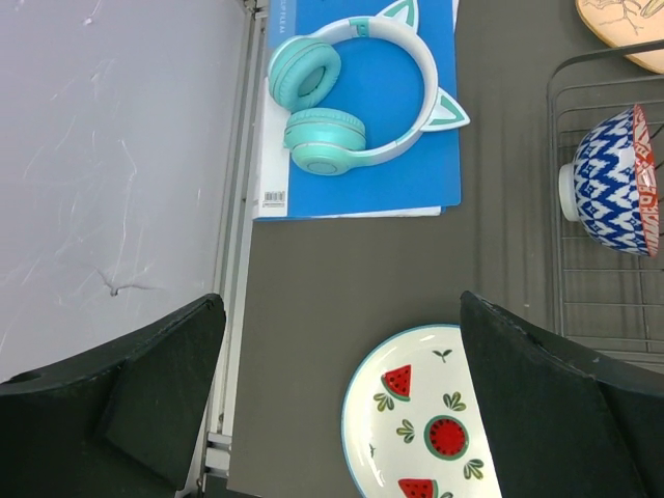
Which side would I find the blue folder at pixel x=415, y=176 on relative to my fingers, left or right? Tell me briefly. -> Horizontally, the blue folder at pixel x=415, y=176 is offset from the gripper to the right.
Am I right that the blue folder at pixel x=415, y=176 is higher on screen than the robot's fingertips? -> Yes.
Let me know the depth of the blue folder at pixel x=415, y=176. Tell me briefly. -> The estimated depth of the blue folder at pixel x=415, y=176 from the camera is 0.447 m.
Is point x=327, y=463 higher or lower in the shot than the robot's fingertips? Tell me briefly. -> Point x=327, y=463 is lower in the shot.
